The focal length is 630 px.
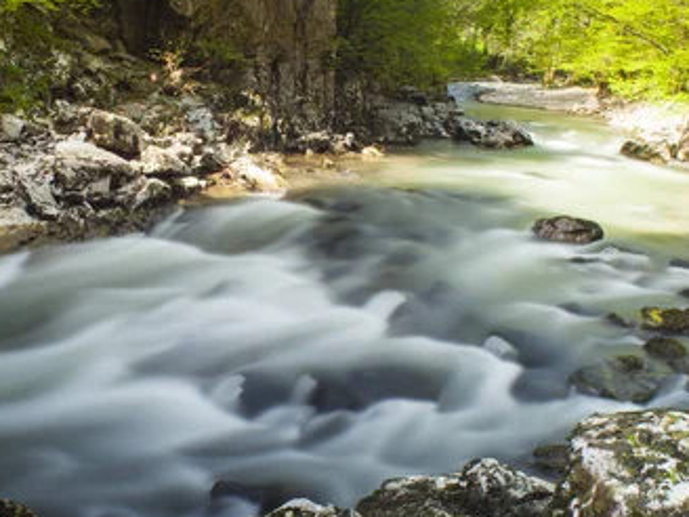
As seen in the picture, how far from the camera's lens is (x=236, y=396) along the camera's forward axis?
5.09 metres

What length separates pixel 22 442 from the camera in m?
4.29

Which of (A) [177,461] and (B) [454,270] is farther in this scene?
(B) [454,270]

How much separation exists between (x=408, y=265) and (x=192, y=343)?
11.0 ft

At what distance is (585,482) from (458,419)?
7.71 feet

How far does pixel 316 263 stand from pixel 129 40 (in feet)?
24.1

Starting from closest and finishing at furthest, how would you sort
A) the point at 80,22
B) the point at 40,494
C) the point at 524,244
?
the point at 40,494 → the point at 524,244 → the point at 80,22

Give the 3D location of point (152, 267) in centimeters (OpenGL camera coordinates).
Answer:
(-223, -11, -711)

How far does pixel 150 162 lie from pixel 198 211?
43.8 inches

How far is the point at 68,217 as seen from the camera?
7241 mm

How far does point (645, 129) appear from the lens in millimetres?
22142

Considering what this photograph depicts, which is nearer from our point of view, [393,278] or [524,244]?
[393,278]

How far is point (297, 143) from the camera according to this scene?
14.0 metres

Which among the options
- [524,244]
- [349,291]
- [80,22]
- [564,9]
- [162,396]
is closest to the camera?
[162,396]

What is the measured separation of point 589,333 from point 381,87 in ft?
43.5

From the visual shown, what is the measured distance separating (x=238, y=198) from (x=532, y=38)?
28485 millimetres

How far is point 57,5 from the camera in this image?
9995mm

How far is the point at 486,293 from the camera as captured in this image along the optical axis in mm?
7532

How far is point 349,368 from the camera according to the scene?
18.3ft

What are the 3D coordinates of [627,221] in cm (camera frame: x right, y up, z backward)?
(431, 61, -1055)

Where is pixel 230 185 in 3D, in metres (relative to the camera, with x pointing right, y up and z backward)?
(-1.87, 1.18, -10.07)

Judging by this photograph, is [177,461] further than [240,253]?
No

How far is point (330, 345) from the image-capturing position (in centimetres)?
593
